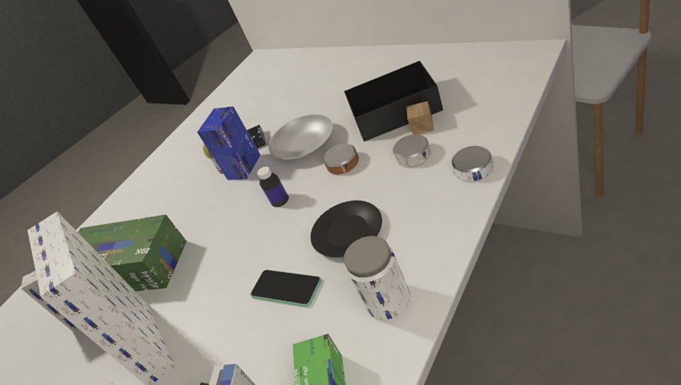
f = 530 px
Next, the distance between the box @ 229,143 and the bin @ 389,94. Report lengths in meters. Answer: 0.5 m
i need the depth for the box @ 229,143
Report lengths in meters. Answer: 1.4 m
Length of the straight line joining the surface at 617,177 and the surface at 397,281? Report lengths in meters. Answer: 1.5 m
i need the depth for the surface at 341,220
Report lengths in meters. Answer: 1.2 m
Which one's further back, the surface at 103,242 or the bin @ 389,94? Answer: the bin @ 389,94
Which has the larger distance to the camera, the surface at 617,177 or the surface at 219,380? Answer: the surface at 617,177
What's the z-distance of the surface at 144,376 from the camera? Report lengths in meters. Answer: 1.0 m
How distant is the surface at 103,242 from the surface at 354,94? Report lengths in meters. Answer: 0.7 m
